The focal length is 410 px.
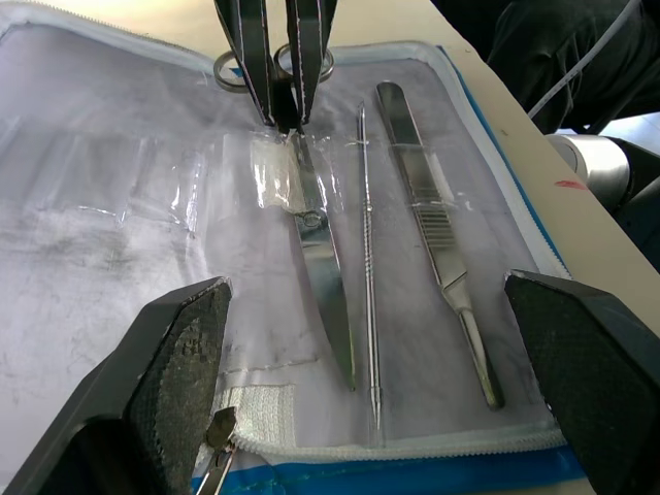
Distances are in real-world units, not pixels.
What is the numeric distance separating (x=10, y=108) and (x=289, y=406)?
152 mm

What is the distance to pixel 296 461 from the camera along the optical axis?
0.079m

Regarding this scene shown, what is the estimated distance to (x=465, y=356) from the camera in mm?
93

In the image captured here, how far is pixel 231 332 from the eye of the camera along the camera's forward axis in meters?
0.097

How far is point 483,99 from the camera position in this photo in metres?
0.168

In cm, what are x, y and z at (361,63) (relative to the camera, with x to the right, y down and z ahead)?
(1.3, -8.0, 17.6)

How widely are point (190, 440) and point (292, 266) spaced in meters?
0.050

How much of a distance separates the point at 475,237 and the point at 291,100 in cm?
8.3

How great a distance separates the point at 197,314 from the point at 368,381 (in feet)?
0.129

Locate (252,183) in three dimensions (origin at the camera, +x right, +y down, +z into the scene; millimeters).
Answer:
(-25, -20, 127)

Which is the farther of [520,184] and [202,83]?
[202,83]

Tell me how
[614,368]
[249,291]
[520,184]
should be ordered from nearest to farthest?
[614,368] → [249,291] → [520,184]

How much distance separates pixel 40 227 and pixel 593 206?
6.47 inches

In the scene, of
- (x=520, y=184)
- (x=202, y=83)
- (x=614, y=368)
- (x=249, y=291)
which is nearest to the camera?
(x=614, y=368)

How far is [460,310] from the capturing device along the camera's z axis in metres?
0.097

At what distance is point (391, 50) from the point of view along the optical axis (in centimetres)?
18.0

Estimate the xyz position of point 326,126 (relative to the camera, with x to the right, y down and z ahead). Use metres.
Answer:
(-0.002, -0.043, 0.146)

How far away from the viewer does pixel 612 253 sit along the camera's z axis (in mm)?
113

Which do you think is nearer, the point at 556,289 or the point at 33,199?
the point at 556,289

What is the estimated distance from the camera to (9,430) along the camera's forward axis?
0.261ft

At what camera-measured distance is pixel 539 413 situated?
0.084m
